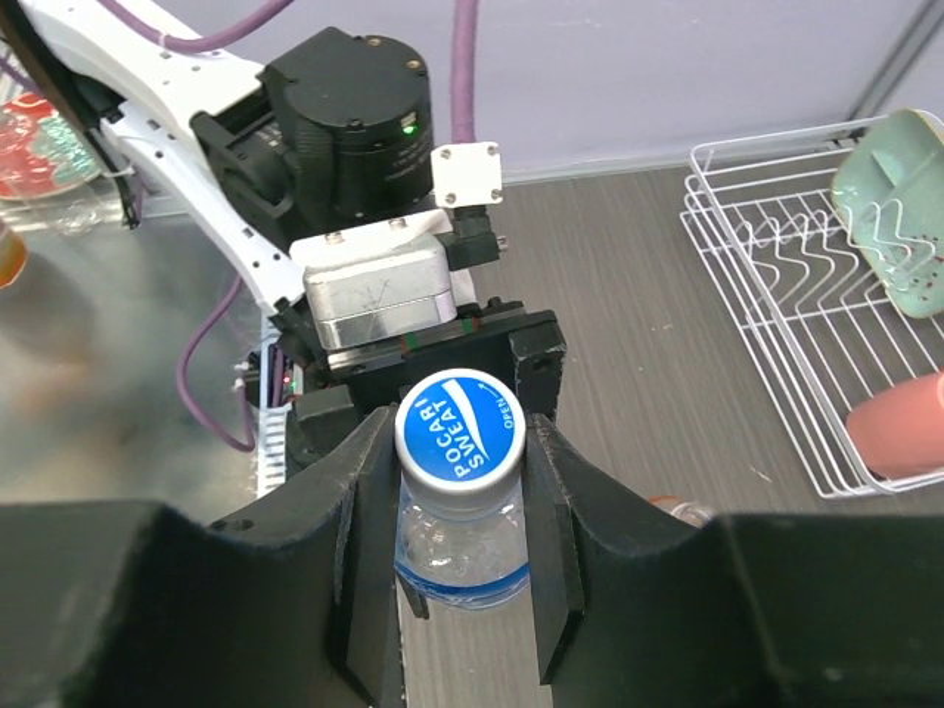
1. The gripper tips — how far from the bottle located at (460, 419)? (in millimeters) Use a full sentence.
The bottle located at (460, 419) lies roughly 22 mm from the fingertips.
